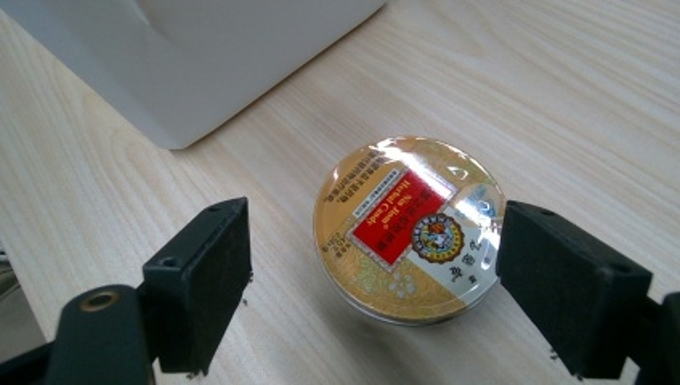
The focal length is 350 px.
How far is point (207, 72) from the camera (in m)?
0.15
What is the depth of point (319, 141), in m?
0.17
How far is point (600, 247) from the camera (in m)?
0.07
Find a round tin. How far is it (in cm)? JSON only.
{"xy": [409, 210], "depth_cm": 12.7}
